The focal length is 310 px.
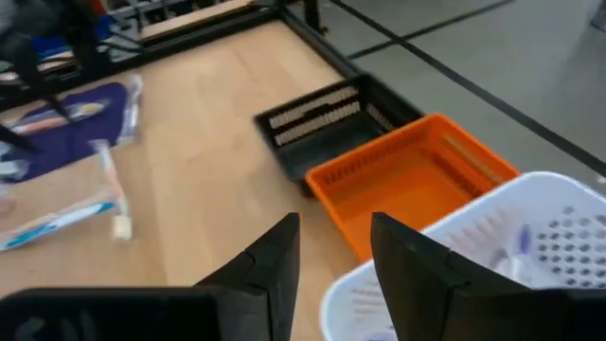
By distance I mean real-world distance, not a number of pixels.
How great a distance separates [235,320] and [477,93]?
1.985 m

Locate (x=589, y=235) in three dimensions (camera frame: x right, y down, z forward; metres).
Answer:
(0.193, 0.042, 0.206)

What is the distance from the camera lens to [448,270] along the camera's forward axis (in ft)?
0.213

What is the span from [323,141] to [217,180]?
13.7 centimetres

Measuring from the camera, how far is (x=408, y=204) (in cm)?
30.7

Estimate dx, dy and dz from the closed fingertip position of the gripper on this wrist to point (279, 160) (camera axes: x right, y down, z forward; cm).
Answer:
(-3.4, -3.0, 19.1)

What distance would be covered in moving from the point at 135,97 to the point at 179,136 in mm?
144

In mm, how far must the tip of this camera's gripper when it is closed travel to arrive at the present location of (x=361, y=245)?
189

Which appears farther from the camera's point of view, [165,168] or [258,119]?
[165,168]

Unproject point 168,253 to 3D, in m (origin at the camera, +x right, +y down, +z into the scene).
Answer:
(-0.138, 0.081, 0.310)

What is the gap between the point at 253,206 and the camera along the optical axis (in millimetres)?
334

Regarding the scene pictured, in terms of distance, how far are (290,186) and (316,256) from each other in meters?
0.090

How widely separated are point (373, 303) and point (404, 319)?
15.9 centimetres

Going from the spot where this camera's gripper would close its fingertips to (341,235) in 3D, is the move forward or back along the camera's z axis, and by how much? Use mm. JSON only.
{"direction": "forward", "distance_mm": 189}

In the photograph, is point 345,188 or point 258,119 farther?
point 258,119

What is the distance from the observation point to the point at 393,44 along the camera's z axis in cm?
216.9

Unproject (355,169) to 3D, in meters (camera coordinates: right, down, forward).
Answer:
(0.050, -0.004, 0.299)

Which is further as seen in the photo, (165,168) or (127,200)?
(165,168)

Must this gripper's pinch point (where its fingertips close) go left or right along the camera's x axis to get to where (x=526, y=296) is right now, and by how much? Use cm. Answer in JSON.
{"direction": "right", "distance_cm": 1.9}

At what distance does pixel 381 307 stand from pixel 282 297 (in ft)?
0.632

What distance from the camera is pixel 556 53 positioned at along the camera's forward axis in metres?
1.847

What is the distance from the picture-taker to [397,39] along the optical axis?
7.224 feet

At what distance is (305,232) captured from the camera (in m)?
0.305

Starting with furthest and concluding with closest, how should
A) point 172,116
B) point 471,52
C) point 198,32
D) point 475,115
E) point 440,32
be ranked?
point 440,32 → point 471,52 → point 475,115 → point 198,32 → point 172,116

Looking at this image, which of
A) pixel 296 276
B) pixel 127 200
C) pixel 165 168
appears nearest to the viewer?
pixel 296 276

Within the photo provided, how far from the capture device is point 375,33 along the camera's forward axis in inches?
90.56

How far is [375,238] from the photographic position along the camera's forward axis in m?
0.099
